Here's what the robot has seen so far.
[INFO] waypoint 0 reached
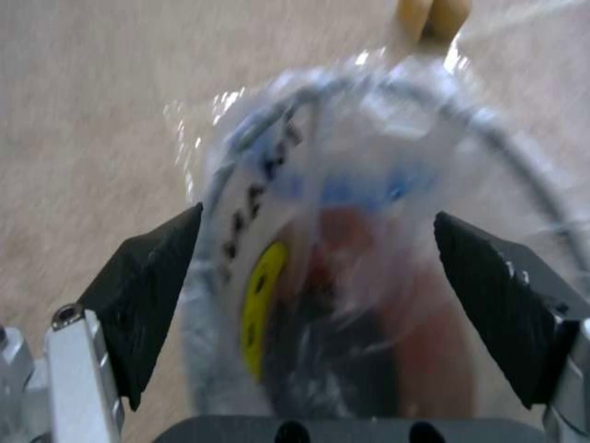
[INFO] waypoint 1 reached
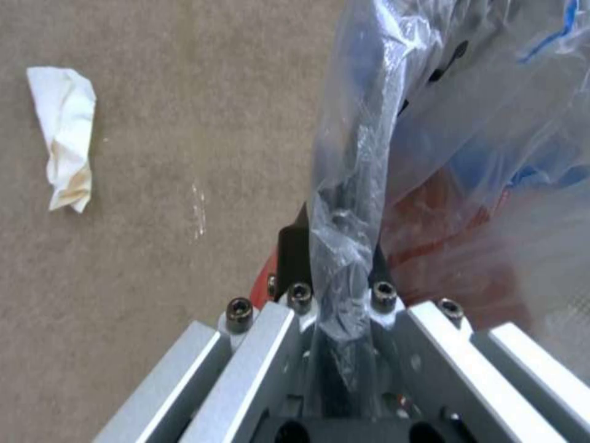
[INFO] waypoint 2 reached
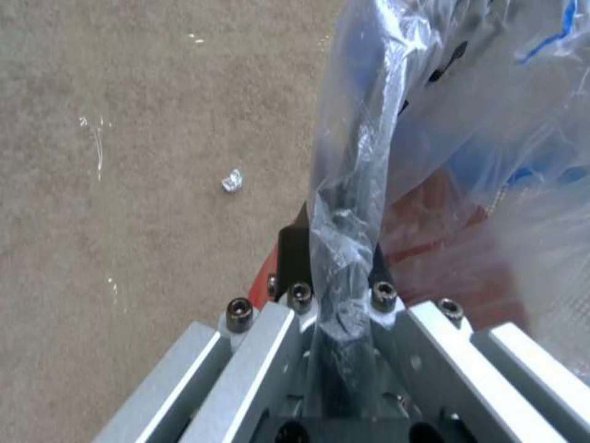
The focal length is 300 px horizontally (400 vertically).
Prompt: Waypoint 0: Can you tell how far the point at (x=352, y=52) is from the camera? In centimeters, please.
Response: about 64.3 cm

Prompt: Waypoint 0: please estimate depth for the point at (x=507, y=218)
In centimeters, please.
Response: about 19.4 cm

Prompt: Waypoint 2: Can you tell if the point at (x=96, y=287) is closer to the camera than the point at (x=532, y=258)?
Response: no

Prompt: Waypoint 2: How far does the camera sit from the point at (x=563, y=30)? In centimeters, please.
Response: about 13.6 cm

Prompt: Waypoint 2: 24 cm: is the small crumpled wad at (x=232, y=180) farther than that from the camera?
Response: yes

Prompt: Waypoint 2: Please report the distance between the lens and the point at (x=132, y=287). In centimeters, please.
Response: about 40.7 cm

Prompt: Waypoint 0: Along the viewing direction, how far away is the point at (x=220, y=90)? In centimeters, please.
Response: about 56.6 cm

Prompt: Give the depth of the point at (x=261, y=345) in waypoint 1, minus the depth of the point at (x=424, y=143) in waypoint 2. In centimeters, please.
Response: -8.8 cm

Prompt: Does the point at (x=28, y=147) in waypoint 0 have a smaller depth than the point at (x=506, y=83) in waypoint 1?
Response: no

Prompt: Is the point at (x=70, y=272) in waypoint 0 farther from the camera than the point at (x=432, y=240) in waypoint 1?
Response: yes

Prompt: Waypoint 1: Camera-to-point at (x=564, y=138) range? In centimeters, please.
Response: about 15.7 cm

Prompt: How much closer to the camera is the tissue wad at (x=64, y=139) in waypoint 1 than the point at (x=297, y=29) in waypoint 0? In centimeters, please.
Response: 20.8 cm

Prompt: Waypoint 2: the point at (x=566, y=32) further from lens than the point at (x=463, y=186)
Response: no

